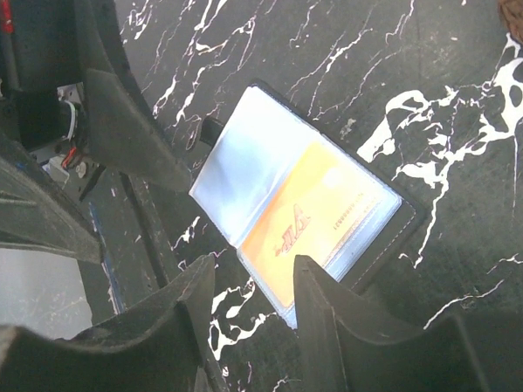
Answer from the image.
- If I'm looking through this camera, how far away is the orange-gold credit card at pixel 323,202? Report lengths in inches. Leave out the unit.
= 8.4
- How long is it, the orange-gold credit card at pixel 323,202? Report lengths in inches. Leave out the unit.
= 3.5
